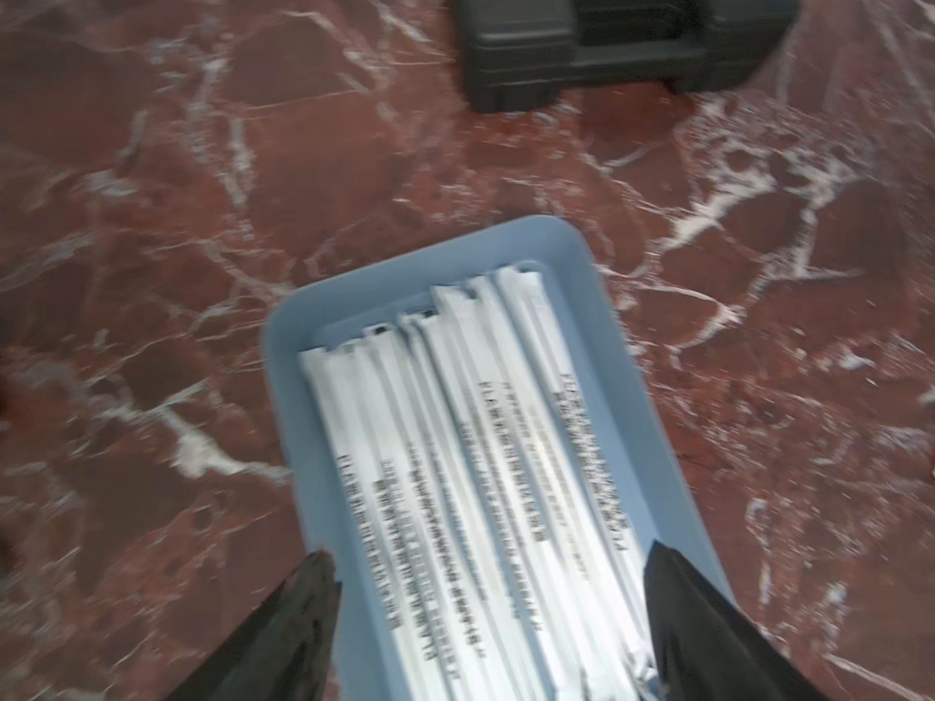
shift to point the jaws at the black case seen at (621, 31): right by 9.2 centimeters, then up by 13.7 centimeters
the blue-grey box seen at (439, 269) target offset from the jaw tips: left by 3.1 centimeters, then up by 0.8 centimeters, then forward by 17.8 centimeters
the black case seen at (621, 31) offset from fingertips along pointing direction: 28.6 centimeters
